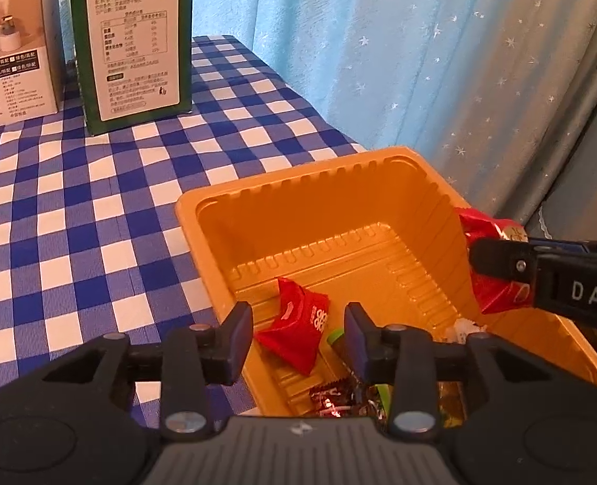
Please report the distance between the lens and the orange plastic tray at pixel (311, 182).
About 0.297 m
Give me the range from the camera to the point at (528, 226).
About 1.131 m
is the point at (178, 290) behind the point at (73, 158) depth-wise
Return a boolean.
False
Need depth of the point at (145, 89) from the camera.
About 0.378 m
How far away from the viewer does the point at (345, 43) sit?
About 0.729 m
Please tell me the depth of the point at (495, 401) as seen from the camera.
About 0.063 m
the depth at the point at (78, 297)?
About 0.261 m
How much is the distance from the orange plastic tray at pixel (311, 182) to the point at (78, 297)?
About 0.201 m
